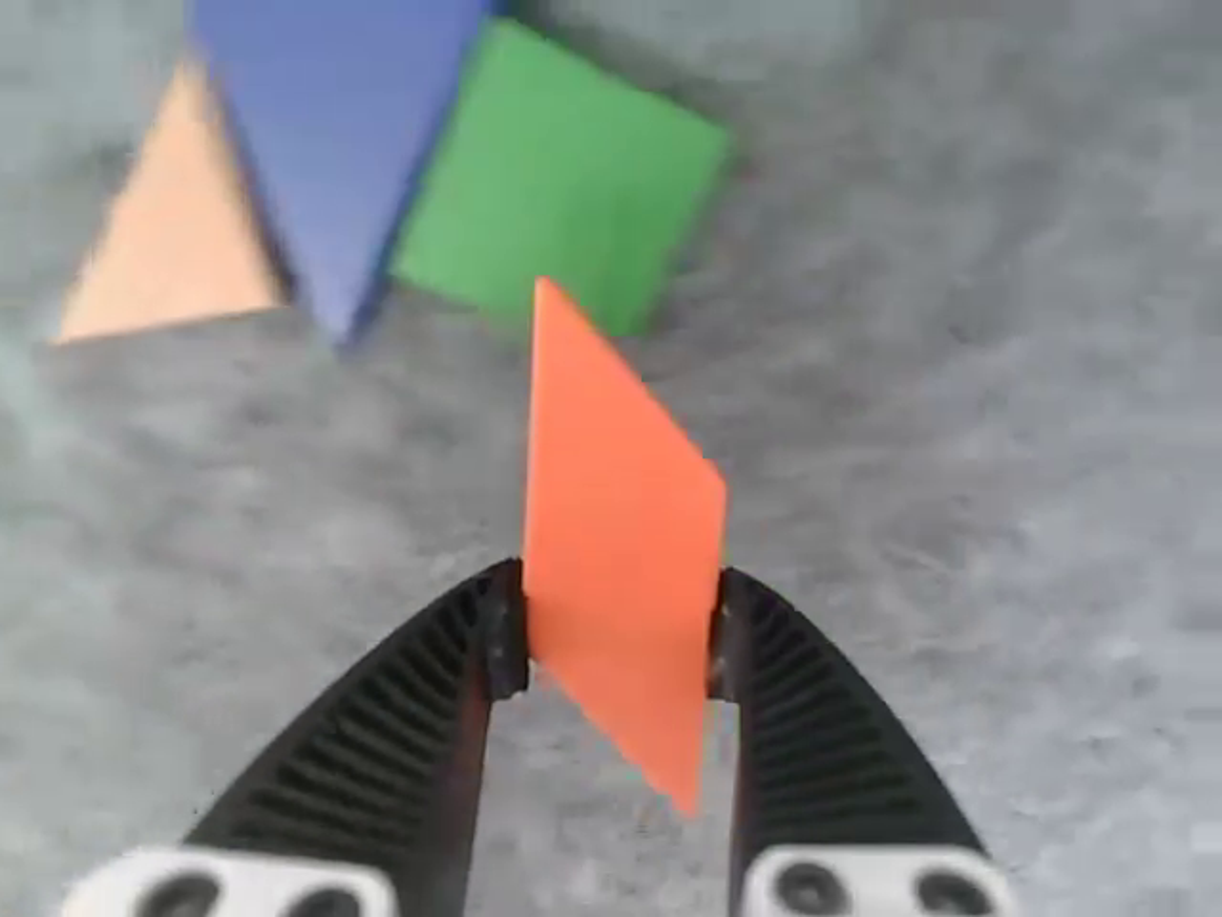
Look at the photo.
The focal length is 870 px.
Q: Is the clustered green square at (564,172)'s width under 4.9 centimetres?
A: yes
Q: Tell me how far it is between the tan triangle at (172,237) and the clustered green square at (564,172).
A: about 5.9 centimetres
